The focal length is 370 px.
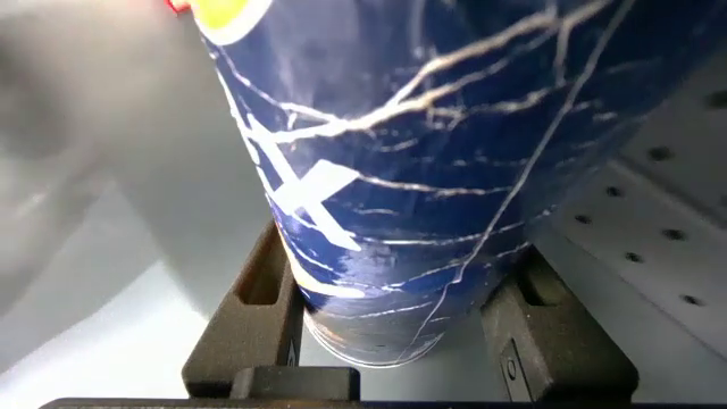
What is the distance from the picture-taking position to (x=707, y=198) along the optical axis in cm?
12.3

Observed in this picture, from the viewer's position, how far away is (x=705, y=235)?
0.430ft

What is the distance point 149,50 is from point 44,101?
0.080 m

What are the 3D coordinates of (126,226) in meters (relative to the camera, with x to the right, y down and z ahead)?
(-0.133, 0.013, 0.209)

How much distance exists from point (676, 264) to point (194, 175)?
0.792 feet

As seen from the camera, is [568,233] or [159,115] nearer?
[568,233]

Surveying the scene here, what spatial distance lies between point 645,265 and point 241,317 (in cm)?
16.9

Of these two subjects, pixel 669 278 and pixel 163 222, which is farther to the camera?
pixel 163 222

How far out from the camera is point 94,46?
0.289 metres

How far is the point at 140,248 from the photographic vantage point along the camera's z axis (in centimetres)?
20.1

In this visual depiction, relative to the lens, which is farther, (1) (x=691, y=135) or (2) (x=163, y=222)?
(2) (x=163, y=222)

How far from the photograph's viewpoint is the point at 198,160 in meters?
0.227

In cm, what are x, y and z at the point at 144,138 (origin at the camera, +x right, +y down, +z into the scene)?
(-14.1, -4.3, 23.9)

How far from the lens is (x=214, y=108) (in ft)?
0.814

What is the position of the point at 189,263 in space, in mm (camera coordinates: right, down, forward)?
(-91, 31, 195)

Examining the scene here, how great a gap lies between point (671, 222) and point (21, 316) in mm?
297

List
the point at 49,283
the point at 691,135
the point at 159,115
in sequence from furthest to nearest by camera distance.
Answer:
the point at 159,115 → the point at 49,283 → the point at 691,135

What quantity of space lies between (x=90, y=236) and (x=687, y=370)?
302 millimetres

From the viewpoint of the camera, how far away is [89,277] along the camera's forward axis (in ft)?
0.639

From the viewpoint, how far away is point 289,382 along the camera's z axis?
6.5cm

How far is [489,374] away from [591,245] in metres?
0.080

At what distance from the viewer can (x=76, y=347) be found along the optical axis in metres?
0.178

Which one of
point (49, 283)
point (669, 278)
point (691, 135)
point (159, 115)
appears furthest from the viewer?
point (159, 115)
